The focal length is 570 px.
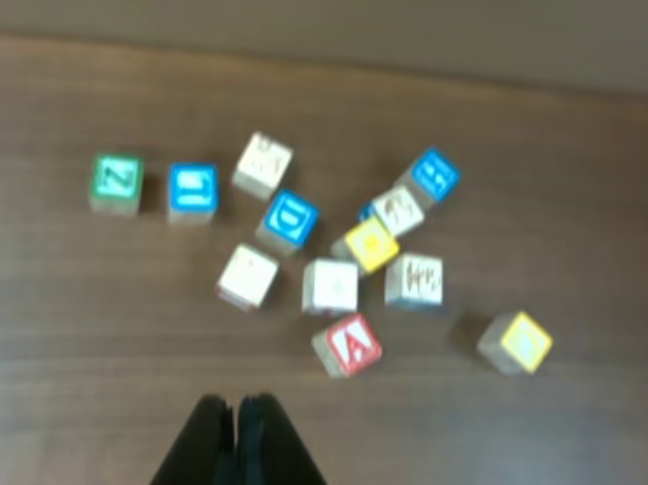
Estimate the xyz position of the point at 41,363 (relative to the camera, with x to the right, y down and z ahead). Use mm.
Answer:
(-180, 78, 341)

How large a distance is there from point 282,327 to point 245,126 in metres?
0.15

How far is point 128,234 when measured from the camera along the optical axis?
1.243 feet

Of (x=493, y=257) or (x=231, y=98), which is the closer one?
(x=231, y=98)

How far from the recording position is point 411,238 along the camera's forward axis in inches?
17.51

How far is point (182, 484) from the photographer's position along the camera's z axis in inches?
2.47

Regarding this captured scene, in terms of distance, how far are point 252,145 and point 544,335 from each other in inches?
9.48

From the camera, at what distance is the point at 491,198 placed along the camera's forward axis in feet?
1.57

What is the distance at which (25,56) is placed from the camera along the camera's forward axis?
39.1 cm

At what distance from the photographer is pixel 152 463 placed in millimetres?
347

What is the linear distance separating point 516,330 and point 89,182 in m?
0.31

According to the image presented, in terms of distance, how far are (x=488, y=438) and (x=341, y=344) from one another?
13.3 centimetres

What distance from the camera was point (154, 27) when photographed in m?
0.40

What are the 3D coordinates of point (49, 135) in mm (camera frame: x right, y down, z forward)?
(-197, -77, 381)

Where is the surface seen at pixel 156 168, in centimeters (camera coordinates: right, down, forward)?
(-12.2, -5.4, 39.7)

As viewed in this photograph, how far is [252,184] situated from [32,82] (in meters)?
0.18

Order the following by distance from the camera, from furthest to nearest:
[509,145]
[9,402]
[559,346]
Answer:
[509,145]
[559,346]
[9,402]

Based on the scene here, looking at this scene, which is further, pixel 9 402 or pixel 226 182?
pixel 226 182

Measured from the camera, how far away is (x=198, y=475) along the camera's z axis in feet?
0.21

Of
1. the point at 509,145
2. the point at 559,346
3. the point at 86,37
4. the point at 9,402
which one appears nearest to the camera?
the point at 9,402

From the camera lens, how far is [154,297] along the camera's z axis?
37.4 centimetres

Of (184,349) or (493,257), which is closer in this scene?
(184,349)
